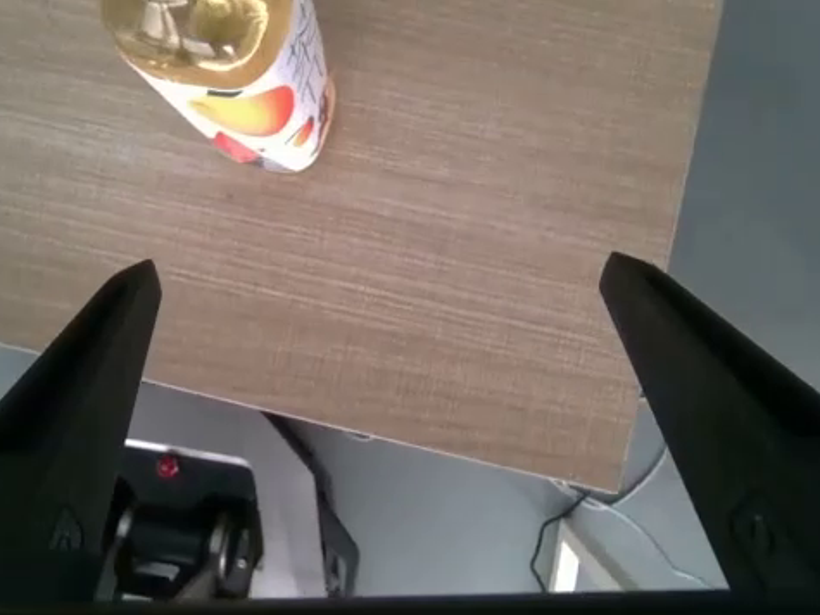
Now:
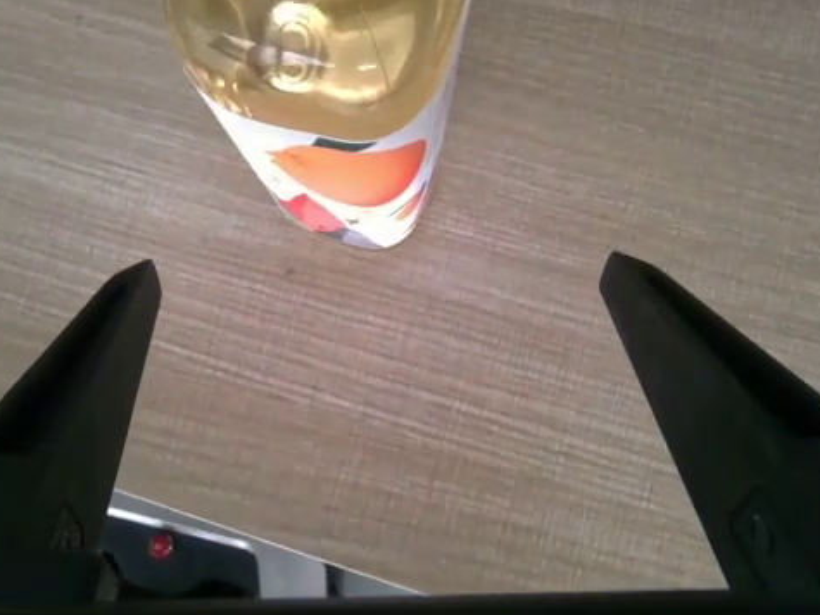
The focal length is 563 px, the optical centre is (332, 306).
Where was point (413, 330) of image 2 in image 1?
[326, 234]
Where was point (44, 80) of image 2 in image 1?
[23, 57]
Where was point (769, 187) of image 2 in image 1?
[593, 105]
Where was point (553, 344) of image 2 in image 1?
[431, 237]
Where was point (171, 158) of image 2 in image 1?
[131, 113]
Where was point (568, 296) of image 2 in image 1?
[443, 200]
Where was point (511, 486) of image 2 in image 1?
[404, 344]
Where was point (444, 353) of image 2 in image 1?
[350, 250]
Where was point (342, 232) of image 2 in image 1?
[260, 160]
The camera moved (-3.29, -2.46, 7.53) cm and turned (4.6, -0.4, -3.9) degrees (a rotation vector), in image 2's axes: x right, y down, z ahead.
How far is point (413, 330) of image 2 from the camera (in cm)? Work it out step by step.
Same point in image 1: (326, 234)
Lens distortion: small
Without the rotation = (326, 234) rotated by (-4.6, 0.4, 3.9) degrees = (333, 279)
Parallax in x = 333 − 413 = -80 px
Pixels from centre = 333 − 332 = 1 px
Depth = (focal length × move right − pixels from centre × move ahead) ÷ parallax = (563 × (-3.29) − 1 × 7.53) ÷ (-80) = (-1852.27 − 7.53) ÷ (-80) = -1859.8 ÷ (-80) = 23.2 cm
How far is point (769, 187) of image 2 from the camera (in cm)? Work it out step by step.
Same point in image 1: (593, 105)
Lens distortion: small
Without the rotation = (593, 105) rotated by (-4.6, 0.4, 3.9) degrees = (603, 172)
Parallax in x = 603 − 769 = -166 px
Pixels from centre = 603 − 332 = 271 px
Depth = (focal length × move right − pixels from centre × move ahead) ÷ parallax = (563 × (-3.29) − 271 × 7.53) ÷ (-166) = (-1852.27 − 2040.63) ÷ (-166) = -3892.9 ÷ (-166) = 23.5 cm
